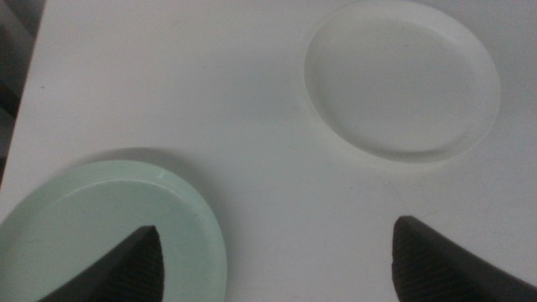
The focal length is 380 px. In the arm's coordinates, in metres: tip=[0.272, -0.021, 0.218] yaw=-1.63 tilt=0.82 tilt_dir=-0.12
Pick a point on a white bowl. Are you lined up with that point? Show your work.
White bowl: at (403, 80)
Going straight down, the gripper lands: below the image
Gap right in the image: about 0.144 m
Gap up in the image: about 0.205 m
Image right, in the arm's axes = (cos(yaw), sin(yaw)) = (cos(-1.63), sin(-1.63)) = (-0.059, -0.998)
Image up, in the arm's axes = (-sin(yaw), cos(yaw)) = (0.998, -0.059)
Move = gap right * image right + gap up * image up = 0.144 * (-0.059, -0.998) + 0.205 * (0.998, -0.059) = (0.196, -0.156) m
New position = tip + move = (0.272, -0.021) + (0.196, -0.156) = (0.468, -0.177) m
Distance to move = sqrt(0.196^2 + (-0.156)^2) = 0.251 m
Lined up (within 0.02 m)? 0.251 >= 0.02, so no
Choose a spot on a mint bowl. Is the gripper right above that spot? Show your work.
Mint bowl: at (101, 226)
Going straight down, the gripper lands: below the image
Gap right in the image: about -0.133 m
Gap up in the image: about 0.061 m
Image right, in the arm's axes = (cos(yaw), sin(yaw)) = (cos(-1.63), sin(-1.63)) = (-0.059, -0.998)
Image up, in the arm's axes = (-sin(yaw), cos(yaw)) = (0.998, -0.059)
Move = gap right * image right + gap up * image up = -0.133 * (-0.059, -0.998) + 0.061 * (0.998, -0.059) = (0.069, 0.129) m
New position = tip + move = (0.272, -0.021) + (0.069, 0.129) = (0.341, 0.108) m
Distance to move = sqrt(0.069^2 + 0.129^2) = 0.146 m
Lined up (within 0.02 m)? 0.146 >= 0.02, so no
